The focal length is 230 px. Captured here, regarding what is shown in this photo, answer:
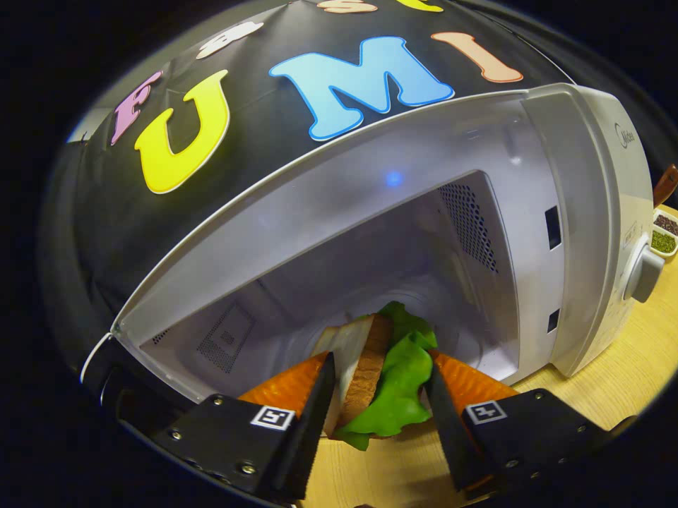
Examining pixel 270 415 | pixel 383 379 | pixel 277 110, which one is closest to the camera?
pixel 270 415

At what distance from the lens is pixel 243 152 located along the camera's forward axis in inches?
14.70

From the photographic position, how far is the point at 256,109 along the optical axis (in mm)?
351

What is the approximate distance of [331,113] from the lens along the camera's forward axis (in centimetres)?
35.3

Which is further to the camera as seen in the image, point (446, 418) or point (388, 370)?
point (388, 370)

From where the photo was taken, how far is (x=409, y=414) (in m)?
0.085

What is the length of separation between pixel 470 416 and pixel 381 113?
0.477 meters

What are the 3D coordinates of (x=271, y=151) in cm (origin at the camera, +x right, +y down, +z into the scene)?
(-13.3, -21.6, 37.3)

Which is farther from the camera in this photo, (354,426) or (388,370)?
(388,370)

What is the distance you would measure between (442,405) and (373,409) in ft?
0.118

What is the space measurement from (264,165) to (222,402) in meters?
0.417

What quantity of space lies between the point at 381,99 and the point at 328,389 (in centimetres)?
49.4

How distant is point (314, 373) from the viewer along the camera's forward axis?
4.14 inches

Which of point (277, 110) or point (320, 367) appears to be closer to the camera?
point (320, 367)

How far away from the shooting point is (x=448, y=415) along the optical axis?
0.194 ft

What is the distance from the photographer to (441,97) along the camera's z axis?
328 mm

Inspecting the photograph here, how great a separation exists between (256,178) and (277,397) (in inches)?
15.95

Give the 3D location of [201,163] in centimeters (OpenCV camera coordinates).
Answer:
(-28.2, -20.2, 35.8)

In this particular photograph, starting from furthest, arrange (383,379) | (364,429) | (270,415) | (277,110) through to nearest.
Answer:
(277,110) → (383,379) → (364,429) → (270,415)

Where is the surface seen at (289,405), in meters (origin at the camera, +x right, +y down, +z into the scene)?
(-0.024, 0.070, 0.073)

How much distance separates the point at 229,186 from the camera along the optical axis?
38.9 centimetres

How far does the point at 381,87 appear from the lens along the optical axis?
0.333m

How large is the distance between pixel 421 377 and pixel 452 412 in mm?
41
